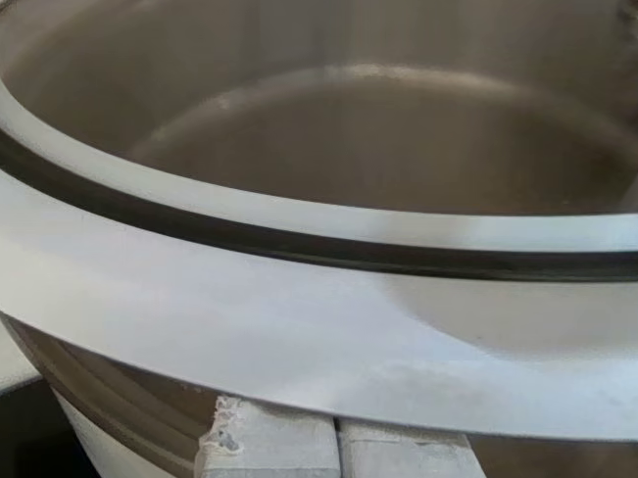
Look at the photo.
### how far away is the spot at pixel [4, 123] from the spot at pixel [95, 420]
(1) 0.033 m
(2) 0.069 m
2

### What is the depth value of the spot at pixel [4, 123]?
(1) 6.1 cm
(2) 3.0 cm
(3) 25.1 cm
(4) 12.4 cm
4

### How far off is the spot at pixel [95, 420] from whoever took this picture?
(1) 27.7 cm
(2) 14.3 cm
2

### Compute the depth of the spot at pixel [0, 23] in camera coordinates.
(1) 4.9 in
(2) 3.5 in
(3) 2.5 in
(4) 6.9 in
4

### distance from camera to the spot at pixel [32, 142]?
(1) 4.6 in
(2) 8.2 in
1

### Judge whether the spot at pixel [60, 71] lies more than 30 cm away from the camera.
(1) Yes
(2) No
2

